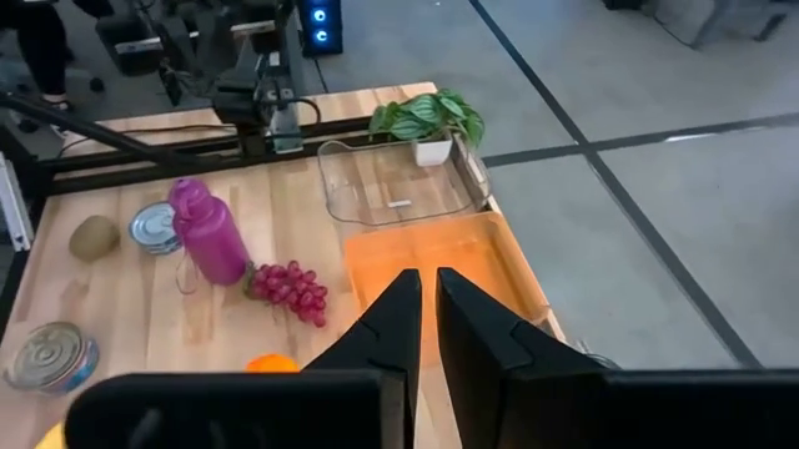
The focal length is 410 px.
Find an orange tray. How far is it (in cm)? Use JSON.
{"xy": [467, 243], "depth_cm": 67.9}
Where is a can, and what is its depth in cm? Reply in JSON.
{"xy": [54, 363], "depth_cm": 49.9}
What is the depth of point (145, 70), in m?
0.460
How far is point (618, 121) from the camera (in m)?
2.205
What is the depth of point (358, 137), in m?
0.810
